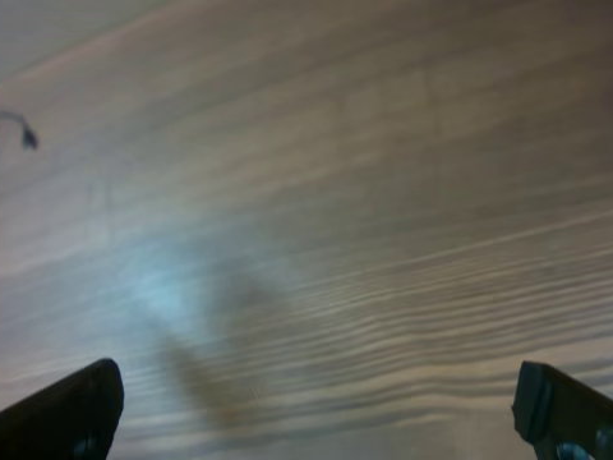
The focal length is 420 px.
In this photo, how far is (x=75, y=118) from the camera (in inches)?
25.95

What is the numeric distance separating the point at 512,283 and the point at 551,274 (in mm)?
34

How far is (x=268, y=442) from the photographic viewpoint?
16.05 inches

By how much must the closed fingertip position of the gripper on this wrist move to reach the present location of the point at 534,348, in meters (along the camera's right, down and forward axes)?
(0.197, 0.069, 0.259)

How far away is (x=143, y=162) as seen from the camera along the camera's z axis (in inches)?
22.84

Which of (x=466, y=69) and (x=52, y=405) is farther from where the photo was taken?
(x=466, y=69)

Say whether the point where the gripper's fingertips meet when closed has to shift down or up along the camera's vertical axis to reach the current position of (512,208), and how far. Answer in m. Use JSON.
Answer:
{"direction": "up", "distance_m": 0.055}

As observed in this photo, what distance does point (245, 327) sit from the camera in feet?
1.486

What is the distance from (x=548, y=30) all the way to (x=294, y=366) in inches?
17.82

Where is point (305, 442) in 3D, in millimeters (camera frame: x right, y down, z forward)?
(0, 204, 396)

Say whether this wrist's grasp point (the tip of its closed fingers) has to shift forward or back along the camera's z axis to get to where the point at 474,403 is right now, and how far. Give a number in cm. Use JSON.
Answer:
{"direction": "forward", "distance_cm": 26.2}

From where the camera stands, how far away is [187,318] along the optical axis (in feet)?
1.579

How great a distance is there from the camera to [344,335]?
41.4cm

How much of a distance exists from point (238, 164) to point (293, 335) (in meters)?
0.224

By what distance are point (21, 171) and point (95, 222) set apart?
0.648ft

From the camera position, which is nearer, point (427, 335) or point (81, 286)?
point (427, 335)

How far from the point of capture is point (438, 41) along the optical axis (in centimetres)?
48.0

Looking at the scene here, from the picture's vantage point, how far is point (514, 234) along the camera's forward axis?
38.8cm

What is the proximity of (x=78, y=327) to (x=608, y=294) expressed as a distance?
22.92 inches

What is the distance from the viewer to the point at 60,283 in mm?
564

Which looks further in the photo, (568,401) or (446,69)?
(446,69)

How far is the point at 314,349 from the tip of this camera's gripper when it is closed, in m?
0.337

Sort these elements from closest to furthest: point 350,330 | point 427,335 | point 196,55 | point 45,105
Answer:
point 427,335
point 350,330
point 196,55
point 45,105

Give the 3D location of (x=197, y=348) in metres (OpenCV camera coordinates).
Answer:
(-0.120, 0.131, 0.465)

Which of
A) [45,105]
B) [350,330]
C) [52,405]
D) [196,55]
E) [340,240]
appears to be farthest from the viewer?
[45,105]

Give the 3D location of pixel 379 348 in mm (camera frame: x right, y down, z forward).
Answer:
(72, 114, 399)

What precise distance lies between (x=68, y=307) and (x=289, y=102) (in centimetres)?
38.7
